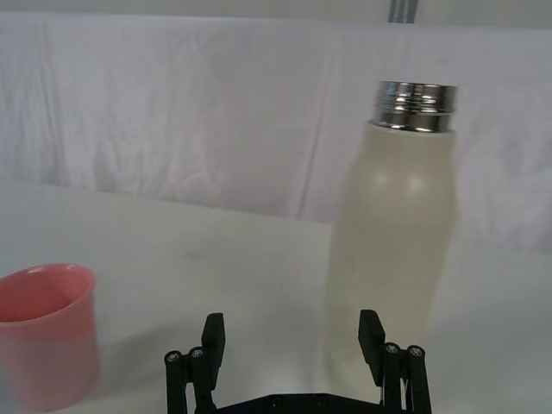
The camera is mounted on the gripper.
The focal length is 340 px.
From the lens, the cream-white thermos at [394, 225] is about 17.1 cm away.
The distance between the lens and the pink cup lid at [43, 332] is 20.4 cm.
The distance between the lens and point [120, 385] is 25.7 cm.
The Euclidean distance from the pink cup lid at [43, 332] to the cream-white thermos at [394, 225] measures 21.4 cm.
Measured from the camera, point [408, 19] is 68.5 cm away.
Point [63, 390] sits 23.1 cm from the camera.
The distance from the camera to point [206, 253] is 45.3 cm.
Looking through the camera, point [159, 339] is about 30.3 cm away.
